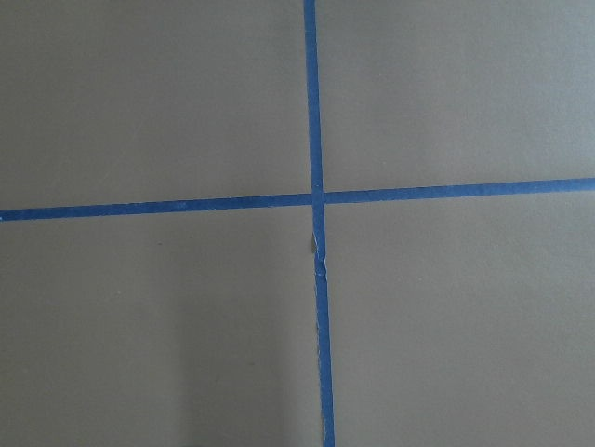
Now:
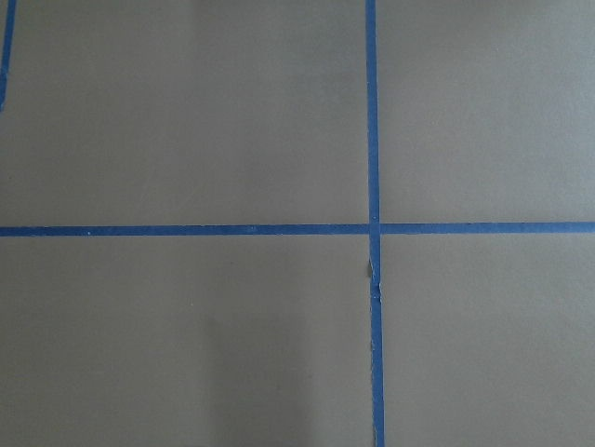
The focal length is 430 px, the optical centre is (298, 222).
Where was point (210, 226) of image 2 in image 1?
[135, 204]
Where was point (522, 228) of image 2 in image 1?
[480, 191]
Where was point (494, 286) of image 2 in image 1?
[450, 256]
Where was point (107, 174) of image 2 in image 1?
[16, 150]
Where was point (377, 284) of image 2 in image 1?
[322, 260]
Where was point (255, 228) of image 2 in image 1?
[184, 204]
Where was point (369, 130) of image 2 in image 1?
[308, 87]
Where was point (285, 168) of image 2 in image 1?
[216, 134]
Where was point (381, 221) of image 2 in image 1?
[325, 189]
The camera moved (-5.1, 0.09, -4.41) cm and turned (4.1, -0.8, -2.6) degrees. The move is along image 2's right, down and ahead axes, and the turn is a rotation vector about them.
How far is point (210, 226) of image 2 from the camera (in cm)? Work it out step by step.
Match in image 1: (135, 204)
Lens distortion: small
With the camera's turn undone = (135, 204) rotated by (-4.1, 0.8, 2.6) degrees = (142, 228)
Shift in x = 142 - 210 = -68 px
Pixels from centre = 142 - 298 = -156 px
Depth = (focal length * move right - pixels from centre * move ahead) / shift = (430 * (-5.1) - (-156) * (-4.41)) / (-68) = (-2193 - 687.96) / (-68) = -2880.96 / (-68) = 42.4 cm
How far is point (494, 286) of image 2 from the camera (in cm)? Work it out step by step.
Match in image 1: (450, 256)
Lens distortion: small
With the camera's turn undone = (450, 256) rotated by (-4.1, 0.8, 2.6) degrees = (456, 295)
Shift in x = 456 - 494 = -38 px
Pixels from centre = 456 - 298 = 158 px
Depth = (focal length * move right - pixels from centre * move ahead) / shift = (430 * (-5.1) - 158 * (-4.41)) / (-38) = (-2193 - (-696.78)) / (-38) = -1496.22 / (-38) = 39.4 cm
